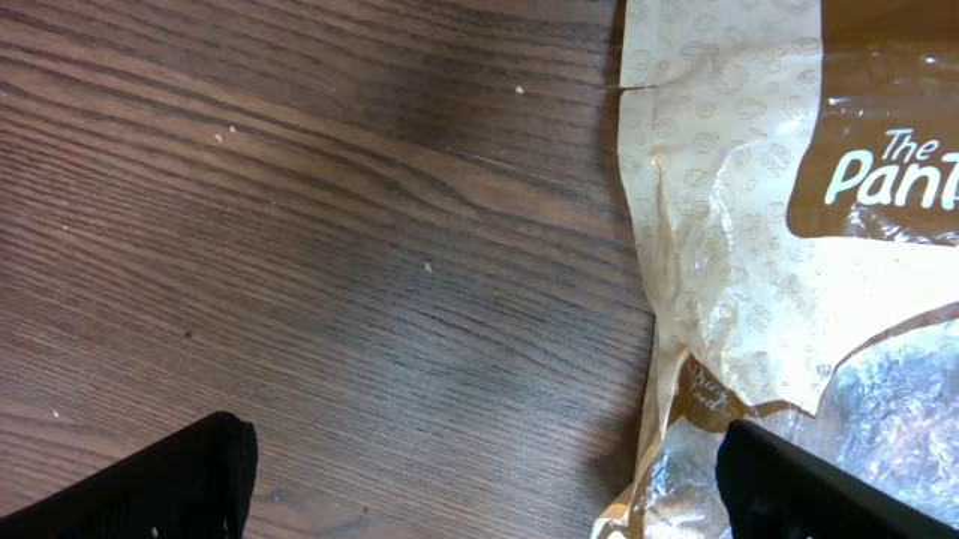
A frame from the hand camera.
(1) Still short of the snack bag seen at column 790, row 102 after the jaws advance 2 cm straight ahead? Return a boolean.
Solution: true
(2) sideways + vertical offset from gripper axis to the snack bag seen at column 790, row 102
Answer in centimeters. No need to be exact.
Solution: right 7 and up 6
